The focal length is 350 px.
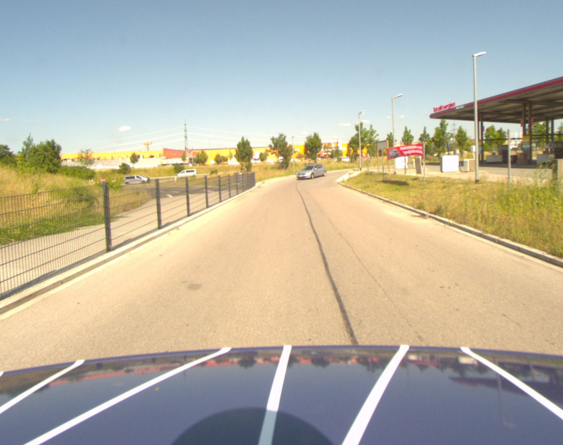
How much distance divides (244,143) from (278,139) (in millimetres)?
10547

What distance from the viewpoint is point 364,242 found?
25.4 ft

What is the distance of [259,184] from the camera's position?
33.3 metres

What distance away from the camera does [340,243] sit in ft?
25.3

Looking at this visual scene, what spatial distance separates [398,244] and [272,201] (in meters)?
10.4

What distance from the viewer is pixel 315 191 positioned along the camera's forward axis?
22.9 metres

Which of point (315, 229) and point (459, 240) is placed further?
point (315, 229)

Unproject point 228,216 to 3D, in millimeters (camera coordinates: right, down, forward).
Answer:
(-1880, -259, 12800)

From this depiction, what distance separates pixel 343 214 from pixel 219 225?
4.28 metres

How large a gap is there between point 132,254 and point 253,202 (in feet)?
34.4

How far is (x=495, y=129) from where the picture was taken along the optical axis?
50755 mm

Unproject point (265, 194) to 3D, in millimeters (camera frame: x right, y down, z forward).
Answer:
(-993, -1884, 22668)

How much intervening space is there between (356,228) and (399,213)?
3148 millimetres

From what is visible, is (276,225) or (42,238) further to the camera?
(42,238)

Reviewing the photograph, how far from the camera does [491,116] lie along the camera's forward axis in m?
39.1

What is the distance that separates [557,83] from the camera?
2251 centimetres

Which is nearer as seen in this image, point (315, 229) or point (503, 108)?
point (315, 229)

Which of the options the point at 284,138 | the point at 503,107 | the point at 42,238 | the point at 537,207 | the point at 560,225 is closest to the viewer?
the point at 560,225

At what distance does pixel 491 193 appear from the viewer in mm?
11824

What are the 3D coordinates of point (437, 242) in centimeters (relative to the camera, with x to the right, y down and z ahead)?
(335, 39, 742)

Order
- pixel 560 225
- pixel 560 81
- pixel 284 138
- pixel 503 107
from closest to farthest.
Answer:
1. pixel 560 225
2. pixel 560 81
3. pixel 503 107
4. pixel 284 138

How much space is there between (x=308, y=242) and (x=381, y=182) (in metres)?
14.3

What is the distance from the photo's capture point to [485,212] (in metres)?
8.21
